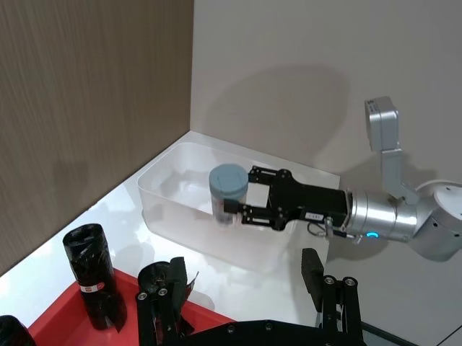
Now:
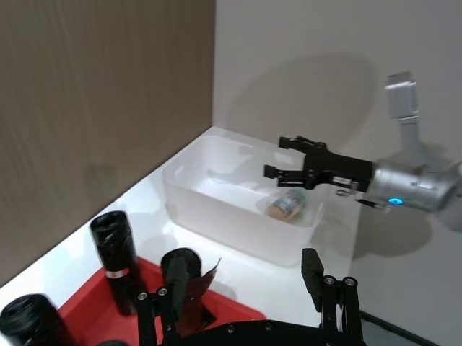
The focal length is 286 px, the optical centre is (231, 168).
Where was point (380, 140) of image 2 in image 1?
[353, 148]
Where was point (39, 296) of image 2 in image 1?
[8, 317]
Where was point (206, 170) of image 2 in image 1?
[184, 177]
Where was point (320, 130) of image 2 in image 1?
[296, 137]
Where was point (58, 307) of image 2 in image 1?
[27, 326]
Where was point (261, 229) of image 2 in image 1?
[239, 238]
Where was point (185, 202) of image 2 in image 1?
[163, 211]
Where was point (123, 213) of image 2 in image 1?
[99, 225]
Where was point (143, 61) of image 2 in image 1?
[119, 67]
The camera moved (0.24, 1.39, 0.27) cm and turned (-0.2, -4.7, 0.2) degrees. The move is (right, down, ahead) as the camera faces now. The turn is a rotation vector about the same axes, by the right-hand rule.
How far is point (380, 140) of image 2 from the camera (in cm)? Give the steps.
Same point in image 1: (353, 148)
Lens distortion: small
Corrected for the turn = (353, 148) rotated by (0.2, 4.7, -0.2) degrees = (382, 146)
Shift in y = 146 - 140 = 6 px, too small to triangulate
Depth by eye ~ 72.2 cm
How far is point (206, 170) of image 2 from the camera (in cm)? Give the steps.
Same point in image 1: (184, 177)
Lens distortion: small
Corrected for the turn = (184, 177) rotated by (0.2, 4.7, -0.2) degrees = (208, 176)
Shift in y = 176 - 170 = 6 px, too small to triangulate
Depth by eye ~ 68.8 cm
